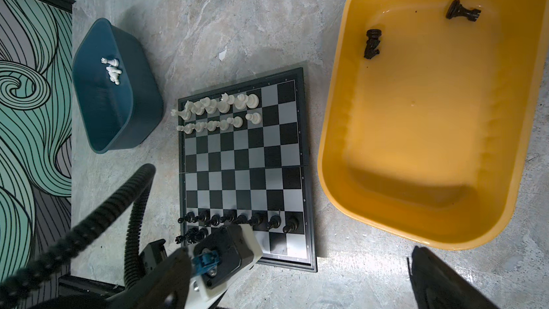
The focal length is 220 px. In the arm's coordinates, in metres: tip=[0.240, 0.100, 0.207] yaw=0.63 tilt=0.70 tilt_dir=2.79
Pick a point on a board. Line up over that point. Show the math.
Board: at (245, 166)
Spot straight below the gripper: (365, 191)
Error right in the picture ≈ -0.170 m
Error up in the picture ≈ 0.026 m
Picture right, in the arm's axes = (cos(yaw), sin(yaw)) = (cos(0.63), sin(0.63)) = (0.808, 0.589)
Picture up, in the arm's axes = (-sin(yaw), cos(yaw)) = (-0.589, 0.808)
Move = error right × picture right + error up × picture up = -0.170 × (0.808, 0.589) + 0.026 × (-0.589, 0.808) = (-0.153, -0.079) m
Goal = tip + move = (0.240, 0.100) + (-0.153, -0.079) = (0.087, 0.021) m
Distance to move = √((-0.153)² + (-0.079)²) = 0.172 m
Lined up already (within 0.02 m)? 0.172 ≥ 0.02, so no
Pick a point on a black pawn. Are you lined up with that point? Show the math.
Black pawn: at (274, 223)
Spot straight below the gripper: (365, 191)
Error right in the picture ≈ -0.114 m
Error up in the picture ≈ -0.042 m
Picture right, in the arm's axes = (cos(yaw), sin(yaw)) = (cos(0.63), sin(0.63)) = (0.808, 0.589)
Picture up, in the arm's axes = (-sin(yaw), cos(yaw)) = (-0.589, 0.808)
Move = error right × picture right + error up × picture up = -0.114 × (0.808, 0.589) + (-0.042) × (-0.589, 0.808) = (-0.067, -0.101) m
Goal = tip + move = (0.240, 0.100) + (-0.067, -0.101) = (0.173, -0.001) m
Distance to move = √((-0.067)² + (-0.101)²) = 0.121 m
Lined up (within 0.02 m)? 0.121 ≥ 0.02, so no
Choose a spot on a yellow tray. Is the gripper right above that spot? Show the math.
Yellow tray: at (430, 108)
Spot straight below the gripper: (365, 191)
Error right in the picture ≈ 0.073 m
Error up in the picture ≈ 0.090 m
Picture right, in the arm's axes = (cos(yaw), sin(yaw)) = (cos(0.63), sin(0.63)) = (0.808, 0.589)
Picture up, in the arm's axes = (-sin(yaw), cos(yaw)) = (-0.589, 0.808)
Move = error right × picture right + error up × picture up = 0.073 × (0.808, 0.589) + 0.090 × (-0.589, 0.808) = (0.006, 0.116) m
Goal = tip + move = (0.240, 0.100) + (0.006, 0.116) = (0.246, 0.216) m
Distance to move = √(0.006² + 0.116²) = 0.116 m
Lined up (within 0.02 m)? 0.116 ≥ 0.02, so no
